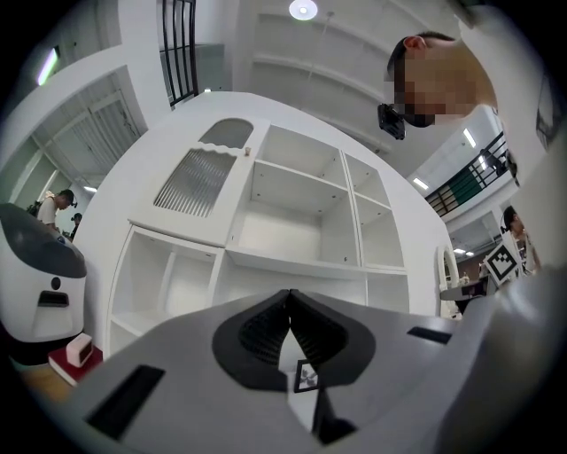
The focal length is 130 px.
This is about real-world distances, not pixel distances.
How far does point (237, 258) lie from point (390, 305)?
26.34 inches

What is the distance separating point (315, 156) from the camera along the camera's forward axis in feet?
2.40

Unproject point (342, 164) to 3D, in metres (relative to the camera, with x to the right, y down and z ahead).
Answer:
(0.285, -0.312, 0.606)

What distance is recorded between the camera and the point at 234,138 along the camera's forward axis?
440 mm

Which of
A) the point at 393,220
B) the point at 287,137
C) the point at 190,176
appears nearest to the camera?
the point at 190,176

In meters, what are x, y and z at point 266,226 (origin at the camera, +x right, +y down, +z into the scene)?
(-0.088, 0.000, 0.602)

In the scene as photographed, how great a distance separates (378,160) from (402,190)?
1.594ft

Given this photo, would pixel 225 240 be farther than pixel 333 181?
No

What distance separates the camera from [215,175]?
350 mm

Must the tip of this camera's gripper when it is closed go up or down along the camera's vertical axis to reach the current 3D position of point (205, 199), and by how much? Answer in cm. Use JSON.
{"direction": "up", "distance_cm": 12.2}

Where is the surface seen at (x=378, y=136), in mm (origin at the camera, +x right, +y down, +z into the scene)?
(3269, -3181, 3593)

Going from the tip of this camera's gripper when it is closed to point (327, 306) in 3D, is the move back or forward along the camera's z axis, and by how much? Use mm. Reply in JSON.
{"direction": "back", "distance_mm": 31}

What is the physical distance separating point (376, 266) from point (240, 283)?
0.52 meters

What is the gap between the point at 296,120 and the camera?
4.046ft

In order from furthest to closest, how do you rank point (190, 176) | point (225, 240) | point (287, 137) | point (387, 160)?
1. point (387, 160)
2. point (287, 137)
3. point (190, 176)
4. point (225, 240)

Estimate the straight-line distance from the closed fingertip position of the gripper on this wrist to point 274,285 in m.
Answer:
0.48

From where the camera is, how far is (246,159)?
1.319ft

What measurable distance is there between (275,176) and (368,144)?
17.144 feet

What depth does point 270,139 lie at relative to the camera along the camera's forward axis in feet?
2.14

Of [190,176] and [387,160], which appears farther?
[387,160]

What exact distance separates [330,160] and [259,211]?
1.736 ft

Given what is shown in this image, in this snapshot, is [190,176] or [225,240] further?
[190,176]

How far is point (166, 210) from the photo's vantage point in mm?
266

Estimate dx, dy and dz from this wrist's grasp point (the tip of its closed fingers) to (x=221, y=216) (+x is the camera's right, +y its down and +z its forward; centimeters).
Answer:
(-16.0, -7.7, 19.1)

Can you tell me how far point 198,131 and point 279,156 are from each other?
46.3 centimetres

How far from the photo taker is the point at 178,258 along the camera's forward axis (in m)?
0.48

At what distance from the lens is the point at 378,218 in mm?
630
